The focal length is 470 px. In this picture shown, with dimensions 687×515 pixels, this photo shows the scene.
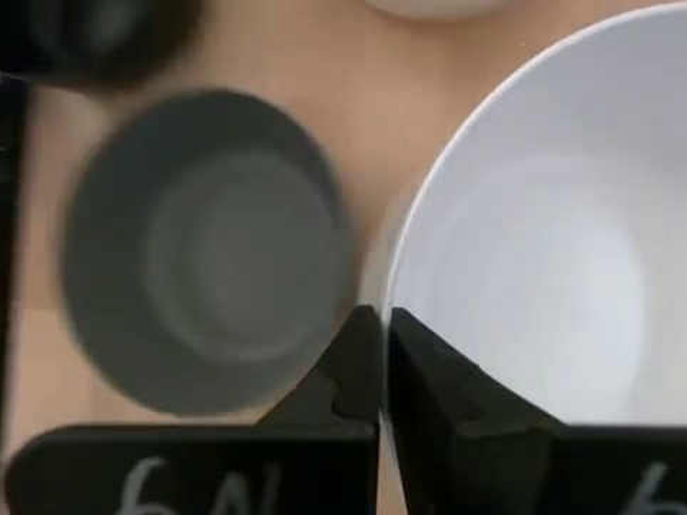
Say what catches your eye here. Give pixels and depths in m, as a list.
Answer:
- glossy white bowl (571, 245): 0.149 m
- grey bowl (206, 245): 0.287 m

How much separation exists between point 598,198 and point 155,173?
0.772 feet

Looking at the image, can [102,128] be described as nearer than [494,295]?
No

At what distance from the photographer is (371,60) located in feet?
0.867

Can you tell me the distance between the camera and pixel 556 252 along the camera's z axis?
0.487 feet

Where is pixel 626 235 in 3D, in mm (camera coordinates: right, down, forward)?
(94, -7, 153)

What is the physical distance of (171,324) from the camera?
0.291 m

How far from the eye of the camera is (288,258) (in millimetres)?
275

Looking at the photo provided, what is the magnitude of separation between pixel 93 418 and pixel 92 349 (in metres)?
0.084

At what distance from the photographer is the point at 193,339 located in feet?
0.947

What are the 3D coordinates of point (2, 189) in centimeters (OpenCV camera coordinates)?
(-24.9, -4.9, 33.1)

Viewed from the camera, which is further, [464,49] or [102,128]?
[102,128]

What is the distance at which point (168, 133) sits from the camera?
263 millimetres

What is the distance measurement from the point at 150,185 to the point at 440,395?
25.6 cm

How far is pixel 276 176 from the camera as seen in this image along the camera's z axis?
0.277 m

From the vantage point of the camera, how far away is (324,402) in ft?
0.207

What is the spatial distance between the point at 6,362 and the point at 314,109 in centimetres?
28.4

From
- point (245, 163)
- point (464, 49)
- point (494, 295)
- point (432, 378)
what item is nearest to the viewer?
point (432, 378)
